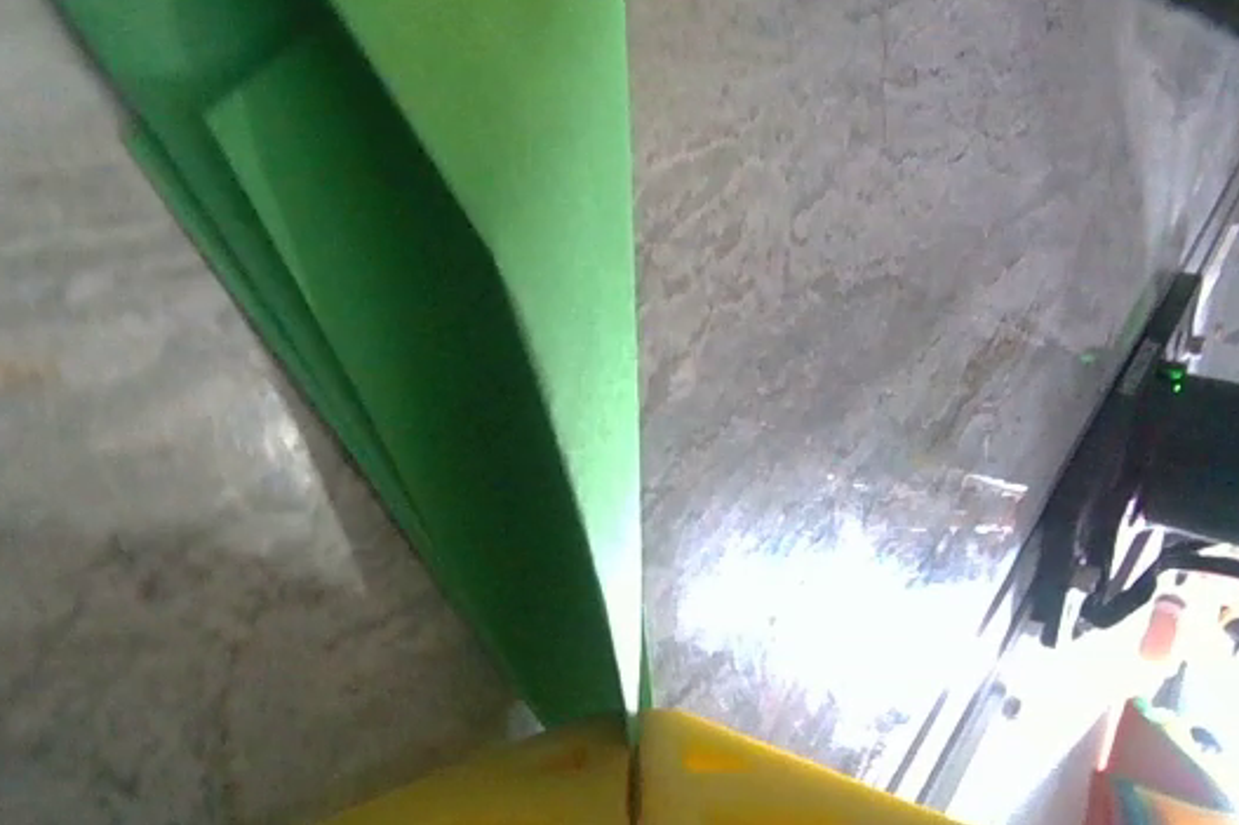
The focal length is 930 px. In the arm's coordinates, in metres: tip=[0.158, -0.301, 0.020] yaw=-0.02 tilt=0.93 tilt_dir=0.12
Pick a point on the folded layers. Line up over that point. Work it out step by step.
Folded layers: at (471, 229)
Where the gripper would land: (557, 726)
Gap right in the picture ≈ -0.013 m
Gap up in the picture ≈ 0.054 m
Picture right, in the arm's axes = (cos(yaw), sin(yaw)) = (cos(-0.02), sin(-0.02)) = (1.000, -0.020)
Picture up, in the arm's axes = (-sin(yaw), cos(yaw)) = (0.020, 1.000)
Move = gap right × picture right + gap up × picture up = -0.013 × (1.000, -0.020) + 0.054 × (0.020, 1.000) = (-0.012, 0.054) m
Goal = tip + move = (0.158, -0.301) + (-0.012, 0.054) = (0.146, -0.247) m
Length of the move = √((-0.012)² + 0.054²) = 0.055 m
Lined up to begin with (within 0.02 m)? 0.055 ≥ 0.02, so no
